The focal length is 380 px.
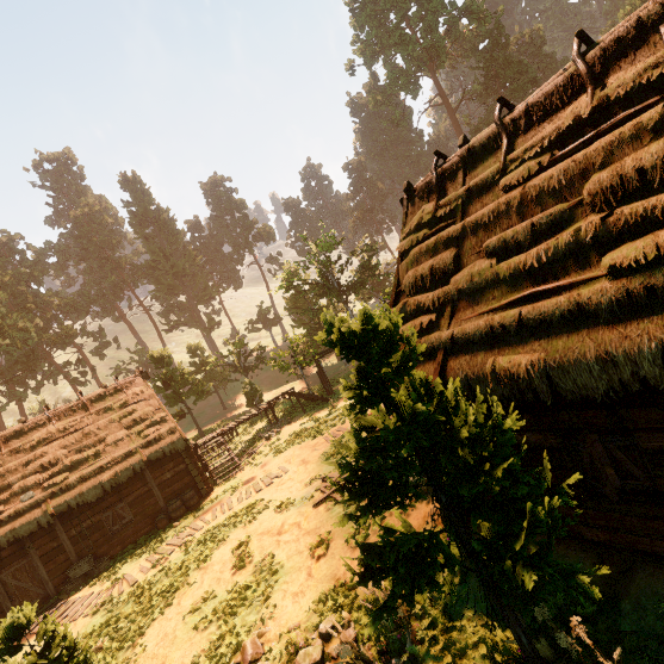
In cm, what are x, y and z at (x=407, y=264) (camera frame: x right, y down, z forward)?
(195, -177, 981)

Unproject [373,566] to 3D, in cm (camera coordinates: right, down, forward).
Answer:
(52, 289, 475)

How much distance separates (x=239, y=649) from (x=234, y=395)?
41260 mm

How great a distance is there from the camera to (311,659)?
8000 millimetres

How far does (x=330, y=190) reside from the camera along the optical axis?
244 ft

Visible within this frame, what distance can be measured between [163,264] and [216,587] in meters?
52.4

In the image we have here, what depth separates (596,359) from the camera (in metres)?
5.02

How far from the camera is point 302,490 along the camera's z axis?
50.1 feet

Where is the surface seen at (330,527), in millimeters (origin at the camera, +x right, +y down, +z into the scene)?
(-24, 5976, 11771)

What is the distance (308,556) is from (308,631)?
7.60 ft

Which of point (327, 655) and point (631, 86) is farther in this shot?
point (327, 655)

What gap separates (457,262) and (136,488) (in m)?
19.0

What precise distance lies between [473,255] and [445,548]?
5473 mm

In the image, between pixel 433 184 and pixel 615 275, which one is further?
pixel 433 184

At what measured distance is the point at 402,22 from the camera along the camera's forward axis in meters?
50.3

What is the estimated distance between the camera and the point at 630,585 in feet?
19.3

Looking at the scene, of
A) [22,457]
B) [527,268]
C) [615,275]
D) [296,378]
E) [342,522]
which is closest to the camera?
[342,522]

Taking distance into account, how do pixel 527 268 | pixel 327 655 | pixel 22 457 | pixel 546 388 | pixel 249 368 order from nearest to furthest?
pixel 546 388 < pixel 527 268 < pixel 327 655 < pixel 22 457 < pixel 249 368

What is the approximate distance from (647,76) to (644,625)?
8.14 metres

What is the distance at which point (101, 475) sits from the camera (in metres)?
18.5

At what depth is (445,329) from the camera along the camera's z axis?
302 inches

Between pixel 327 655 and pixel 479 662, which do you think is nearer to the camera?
pixel 479 662

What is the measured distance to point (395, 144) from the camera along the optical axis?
65.4 m
